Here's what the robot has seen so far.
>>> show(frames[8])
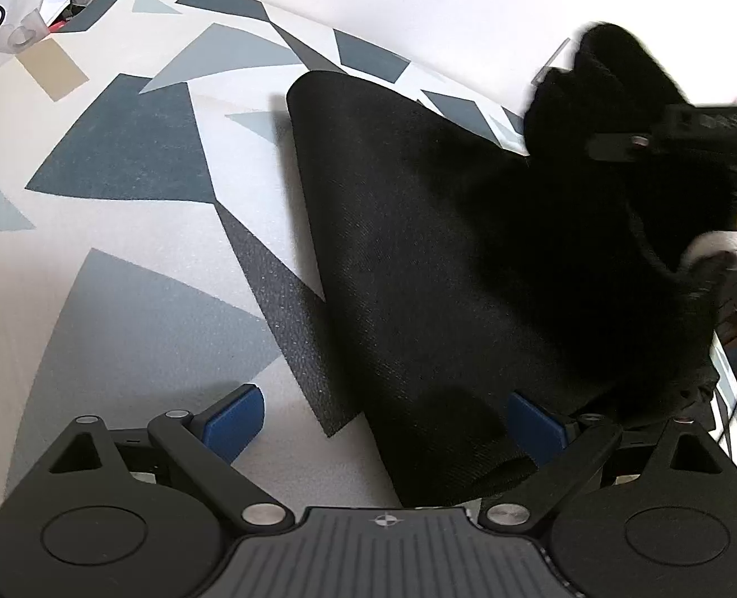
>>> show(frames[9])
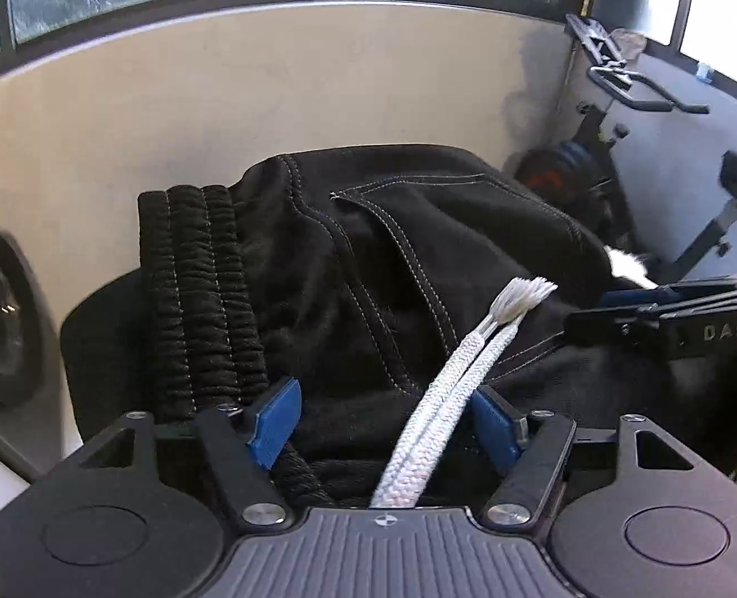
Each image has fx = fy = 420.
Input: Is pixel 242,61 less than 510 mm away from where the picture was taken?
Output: No.
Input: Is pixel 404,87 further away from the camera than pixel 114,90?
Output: Yes.
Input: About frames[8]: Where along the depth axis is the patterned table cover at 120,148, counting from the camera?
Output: From where the picture was taken, the patterned table cover at 120,148 is about 198 mm away.
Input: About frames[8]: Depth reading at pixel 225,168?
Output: Pixel 225,168 is at a depth of 225 mm.
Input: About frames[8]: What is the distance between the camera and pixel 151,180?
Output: The camera depth at pixel 151,180 is 197 mm.
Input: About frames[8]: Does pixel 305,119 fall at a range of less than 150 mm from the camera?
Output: No.
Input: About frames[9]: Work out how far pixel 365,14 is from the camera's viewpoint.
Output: The camera depth at pixel 365,14 is 1050 mm.
